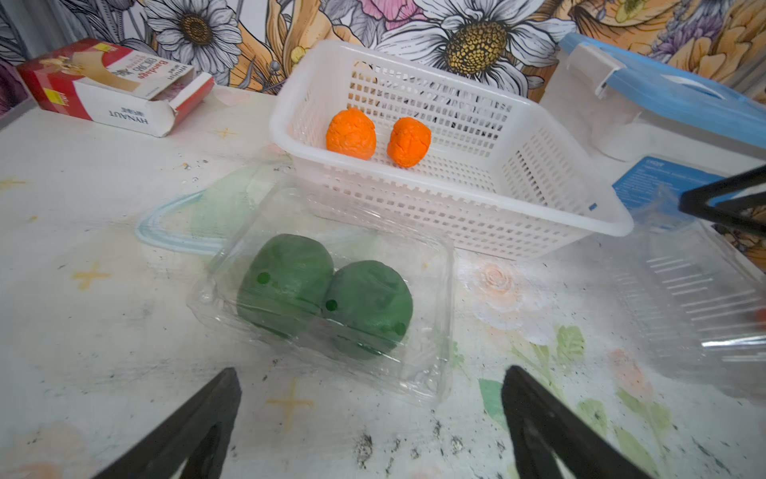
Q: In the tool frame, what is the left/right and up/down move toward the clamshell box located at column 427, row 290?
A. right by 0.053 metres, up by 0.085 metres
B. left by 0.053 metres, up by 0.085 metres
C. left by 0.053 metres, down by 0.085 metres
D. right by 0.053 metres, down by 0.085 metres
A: D. right by 0.053 metres, down by 0.085 metres
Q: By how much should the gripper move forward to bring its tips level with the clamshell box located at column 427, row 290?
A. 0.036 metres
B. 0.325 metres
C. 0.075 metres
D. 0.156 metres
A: D. 0.156 metres
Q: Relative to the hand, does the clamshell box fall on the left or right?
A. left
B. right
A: B. right
